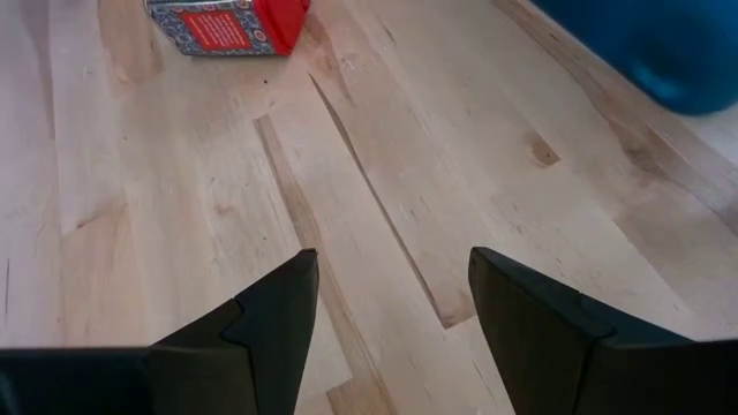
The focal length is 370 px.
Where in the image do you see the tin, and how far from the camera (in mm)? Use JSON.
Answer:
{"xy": [231, 27], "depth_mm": 222}

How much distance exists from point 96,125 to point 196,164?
94 mm

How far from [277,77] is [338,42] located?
4.5 centimetres

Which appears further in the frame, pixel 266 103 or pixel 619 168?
pixel 266 103

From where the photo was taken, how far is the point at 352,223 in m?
0.188

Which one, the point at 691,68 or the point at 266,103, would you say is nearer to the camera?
the point at 691,68

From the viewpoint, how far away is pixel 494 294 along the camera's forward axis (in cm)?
9.1

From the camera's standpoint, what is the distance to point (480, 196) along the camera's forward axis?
180mm

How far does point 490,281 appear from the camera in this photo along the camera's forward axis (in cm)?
9.2

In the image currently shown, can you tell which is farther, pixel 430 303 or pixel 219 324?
pixel 430 303

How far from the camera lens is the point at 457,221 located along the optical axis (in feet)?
0.582

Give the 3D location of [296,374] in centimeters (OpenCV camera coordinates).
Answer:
(-1.6, 3.7, 8.4)

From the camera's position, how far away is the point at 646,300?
0.149m

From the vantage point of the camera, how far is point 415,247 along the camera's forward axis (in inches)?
6.95

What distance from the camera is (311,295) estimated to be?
9.5 centimetres

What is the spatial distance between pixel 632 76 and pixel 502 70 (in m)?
0.062

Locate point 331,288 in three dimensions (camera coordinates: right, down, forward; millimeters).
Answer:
(-16, 39, 177)

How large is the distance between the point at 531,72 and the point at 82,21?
35.1cm
